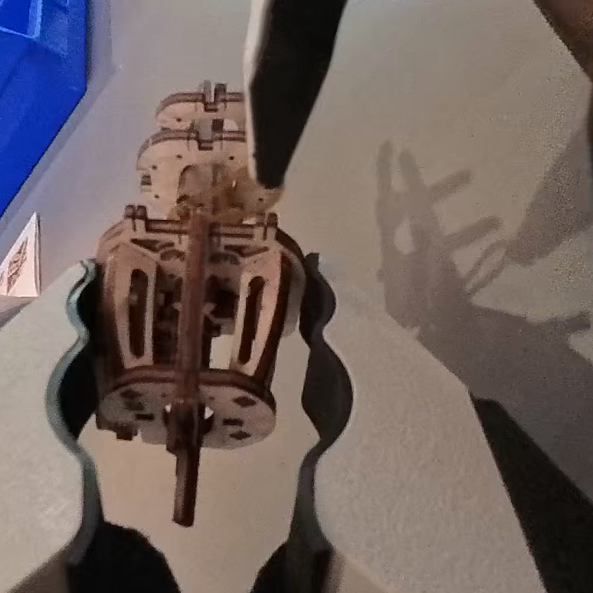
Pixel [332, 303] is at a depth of one hundred twenty millimetres.
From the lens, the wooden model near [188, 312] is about one hundred ten millimetres away.
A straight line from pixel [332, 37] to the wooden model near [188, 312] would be sixty millimetres long.
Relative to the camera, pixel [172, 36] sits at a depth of three hundred fifty-eight millimetres.
